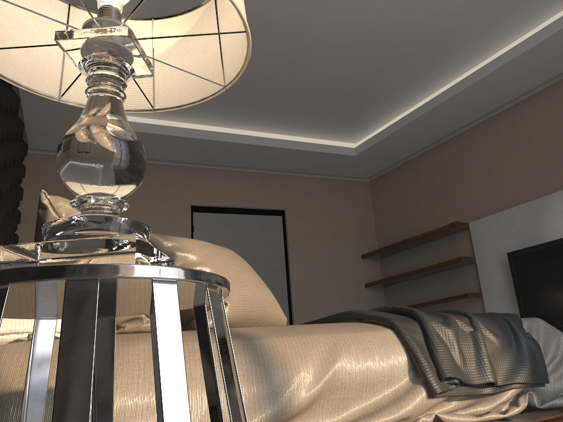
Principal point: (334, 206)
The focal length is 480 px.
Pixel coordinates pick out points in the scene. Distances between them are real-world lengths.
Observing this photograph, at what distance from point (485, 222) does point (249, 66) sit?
245 centimetres

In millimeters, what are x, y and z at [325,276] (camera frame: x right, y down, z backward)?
(-102, 753, -5167)

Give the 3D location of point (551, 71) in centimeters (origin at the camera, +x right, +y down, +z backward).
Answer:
(173, -107, -385)

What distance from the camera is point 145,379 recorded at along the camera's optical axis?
3.62ft

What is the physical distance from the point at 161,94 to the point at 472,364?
3.85 feet

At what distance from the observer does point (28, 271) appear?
0.51 meters

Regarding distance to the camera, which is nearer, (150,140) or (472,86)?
(472,86)

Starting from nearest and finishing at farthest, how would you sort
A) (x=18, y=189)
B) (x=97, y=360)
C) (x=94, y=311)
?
(x=94, y=311), (x=97, y=360), (x=18, y=189)

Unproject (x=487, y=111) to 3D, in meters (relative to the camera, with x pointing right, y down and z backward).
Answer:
(1.39, -0.86, -4.39)

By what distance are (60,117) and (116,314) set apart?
358 cm

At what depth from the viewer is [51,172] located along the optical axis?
4.31m

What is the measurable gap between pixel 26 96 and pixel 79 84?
3.06m

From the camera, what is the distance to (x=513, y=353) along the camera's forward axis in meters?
1.62

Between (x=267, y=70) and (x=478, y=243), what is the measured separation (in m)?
2.39

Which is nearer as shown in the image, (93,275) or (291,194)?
(93,275)

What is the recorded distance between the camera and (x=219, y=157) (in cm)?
477

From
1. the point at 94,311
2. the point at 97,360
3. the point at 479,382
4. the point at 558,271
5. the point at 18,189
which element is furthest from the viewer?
the point at 18,189

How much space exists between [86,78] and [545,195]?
387 centimetres

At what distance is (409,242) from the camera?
4.86 m

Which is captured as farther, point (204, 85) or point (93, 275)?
point (204, 85)

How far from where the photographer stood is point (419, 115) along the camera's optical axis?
14.3 feet

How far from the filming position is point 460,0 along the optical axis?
3.23 metres

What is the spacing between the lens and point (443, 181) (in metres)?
4.88
